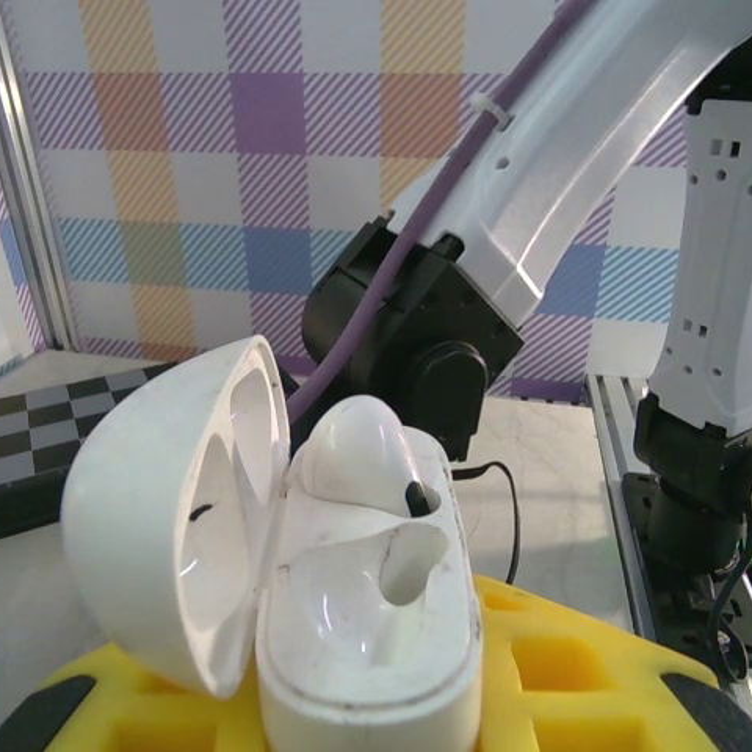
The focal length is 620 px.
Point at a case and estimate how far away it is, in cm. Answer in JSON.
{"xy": [364, 627], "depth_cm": 5.5}
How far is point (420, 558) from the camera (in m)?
0.063
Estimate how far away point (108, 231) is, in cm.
82.1
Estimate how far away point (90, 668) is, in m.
0.065
